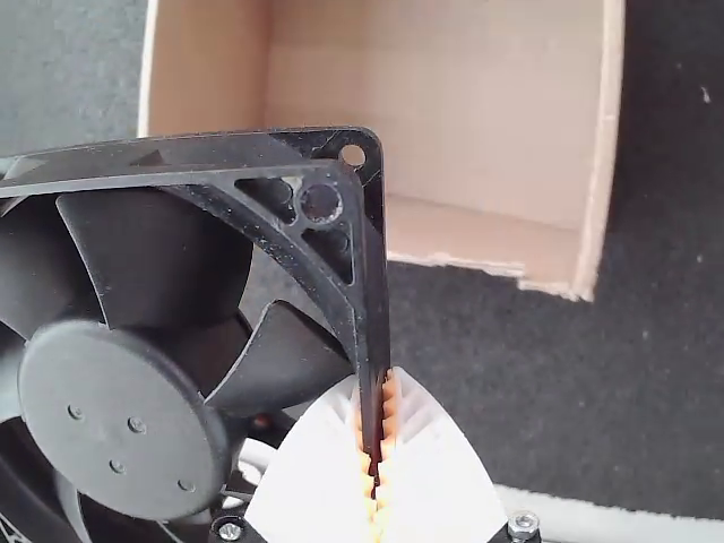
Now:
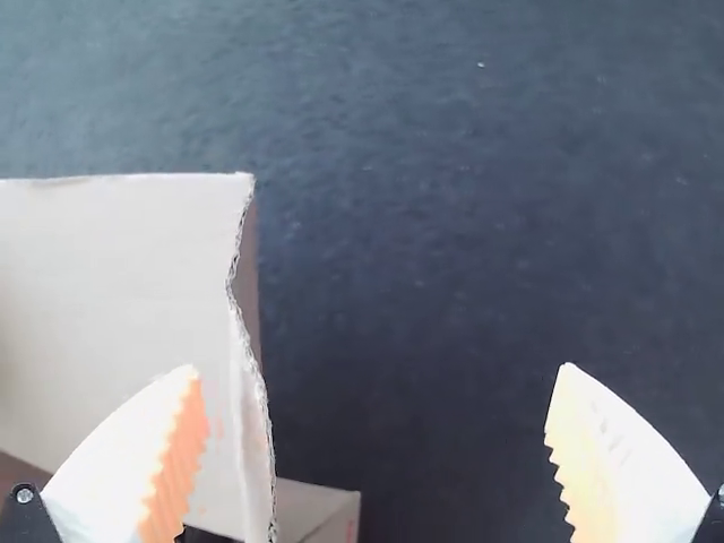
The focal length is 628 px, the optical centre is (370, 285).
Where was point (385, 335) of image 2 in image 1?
out of view
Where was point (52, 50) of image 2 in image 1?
out of view
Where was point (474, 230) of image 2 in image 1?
out of view
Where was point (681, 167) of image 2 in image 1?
out of view
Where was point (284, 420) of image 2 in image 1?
out of view
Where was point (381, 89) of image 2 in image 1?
out of view
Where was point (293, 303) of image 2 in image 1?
out of view
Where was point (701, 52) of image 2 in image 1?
out of view
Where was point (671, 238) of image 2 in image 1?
out of view
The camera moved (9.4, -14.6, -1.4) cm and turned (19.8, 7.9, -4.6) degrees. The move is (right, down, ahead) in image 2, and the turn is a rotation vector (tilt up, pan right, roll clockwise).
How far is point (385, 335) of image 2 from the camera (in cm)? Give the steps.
Same point in image 1: out of view, so can't triangulate
Estimated depth ≈ 28.6 cm
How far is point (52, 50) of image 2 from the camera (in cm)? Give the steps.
Same point in image 1: out of view, so can't triangulate
Estimated depth ≈ 36.7 cm
